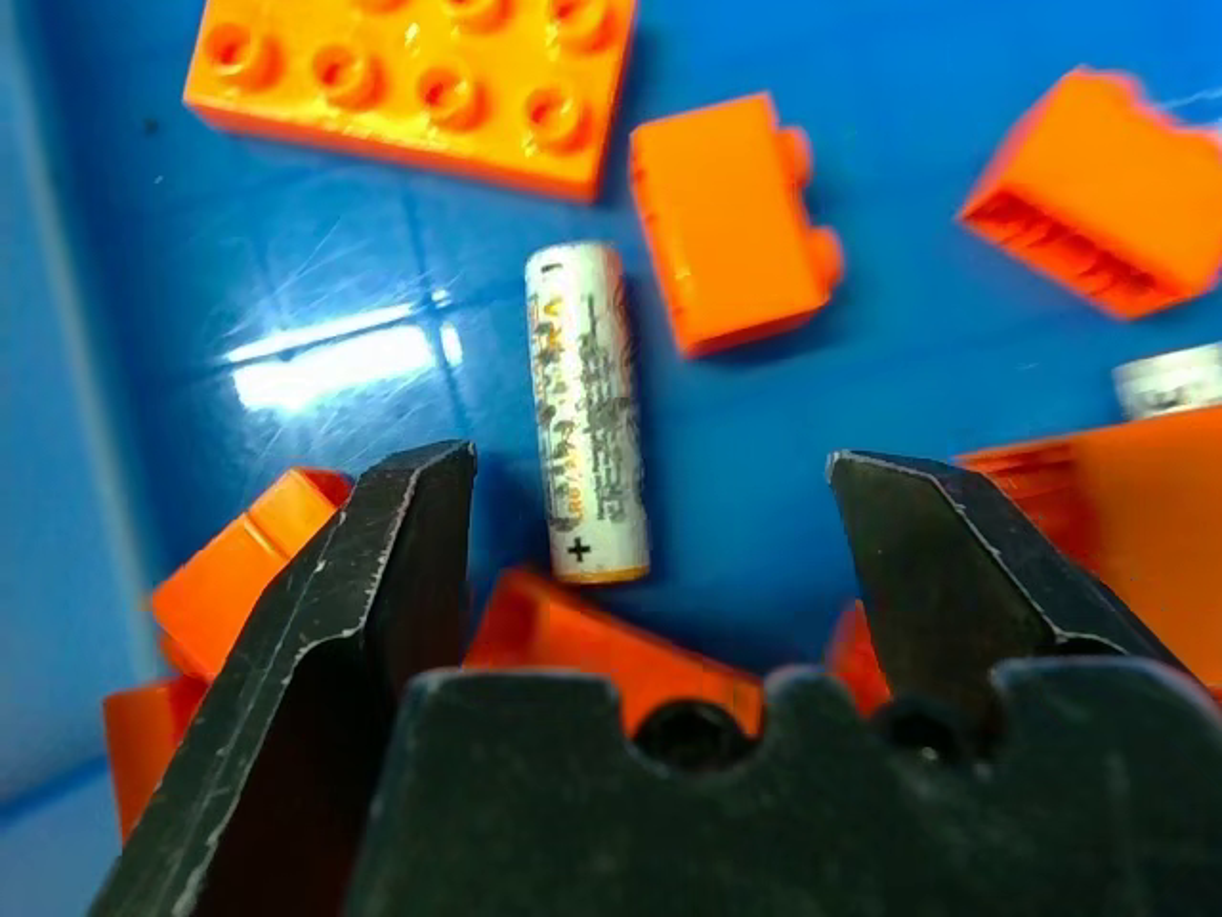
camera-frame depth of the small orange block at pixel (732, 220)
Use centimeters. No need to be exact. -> About 10 centimeters.
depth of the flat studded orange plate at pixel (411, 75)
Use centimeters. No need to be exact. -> About 11 centimeters.
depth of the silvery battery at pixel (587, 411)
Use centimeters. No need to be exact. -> About 10 centimeters.
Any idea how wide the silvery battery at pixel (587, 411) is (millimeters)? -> About 14 millimeters.
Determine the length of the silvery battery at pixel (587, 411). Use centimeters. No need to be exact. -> About 5 centimeters.
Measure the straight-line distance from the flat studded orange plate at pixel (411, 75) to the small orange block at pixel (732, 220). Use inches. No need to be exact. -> About 2 inches.
